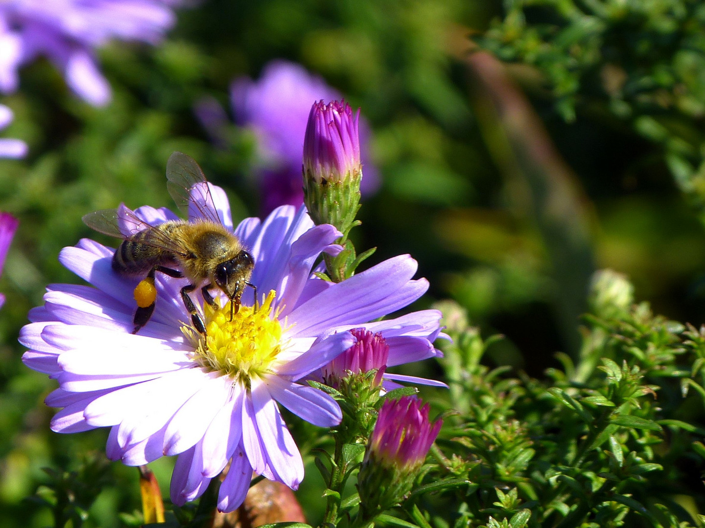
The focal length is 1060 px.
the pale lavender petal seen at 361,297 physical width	0.004 m
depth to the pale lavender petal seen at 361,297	0.088 m
